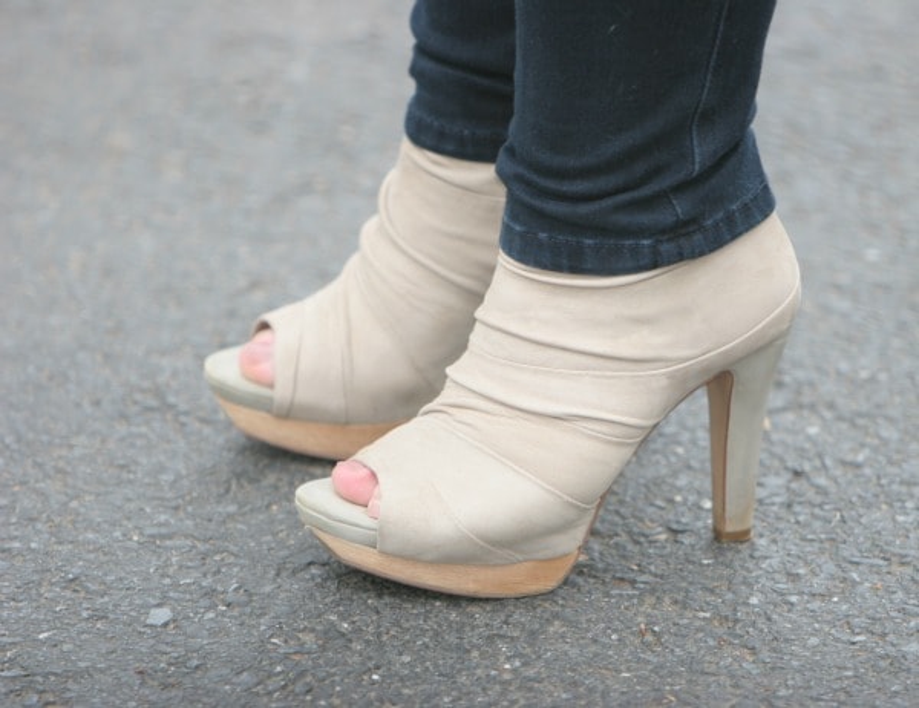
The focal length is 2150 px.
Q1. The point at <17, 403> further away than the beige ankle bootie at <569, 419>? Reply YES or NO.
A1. YES

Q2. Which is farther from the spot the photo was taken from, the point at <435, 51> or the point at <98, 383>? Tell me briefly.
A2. My answer is the point at <98, 383>.

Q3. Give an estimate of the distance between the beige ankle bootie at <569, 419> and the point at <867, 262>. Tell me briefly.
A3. The distance is about 466mm.

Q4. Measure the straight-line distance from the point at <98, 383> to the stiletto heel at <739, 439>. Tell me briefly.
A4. That's roughly 380mm.

